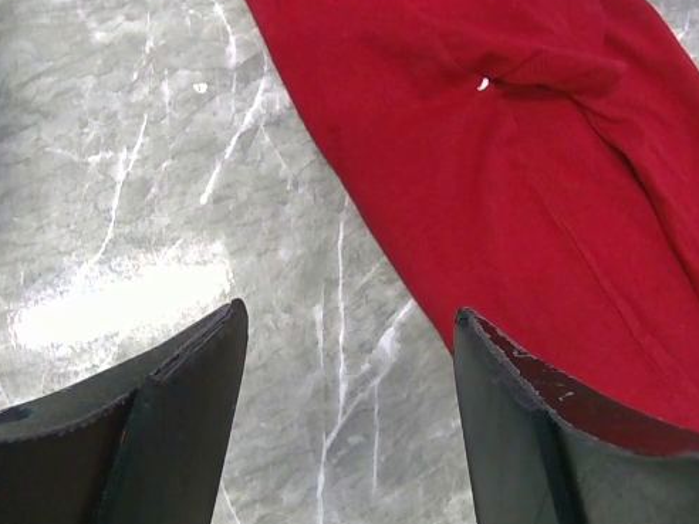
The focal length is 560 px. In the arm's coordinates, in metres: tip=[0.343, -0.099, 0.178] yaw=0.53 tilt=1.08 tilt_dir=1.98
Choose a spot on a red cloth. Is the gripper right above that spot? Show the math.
Red cloth: pixel (581, 200)
Where the gripper would land: (291, 337)
Gap right in the picture ~ 0.179 m
Gap up in the picture ~ 0.090 m
Picture right, in the arm's axes = (cos(yaw), sin(yaw)) = (cos(0.53), sin(0.53)) = (0.863, 0.506)
Picture up, in the arm's axes = (-sin(yaw), cos(yaw)) = (-0.506, 0.863)
Move = gap right * picture right + gap up * picture up = 0.179 * (0.863, 0.506) + 0.090 * (-0.506, 0.863) = (0.109, 0.168) m
Goal = tip + move = (0.343, -0.099) + (0.109, 0.168) = (0.452, 0.069) m
Length of the move = sqrt(0.109**2 + 0.168**2) = 0.200 m
Lined up (within 0.02 m)? 0.200 >= 0.02, so no
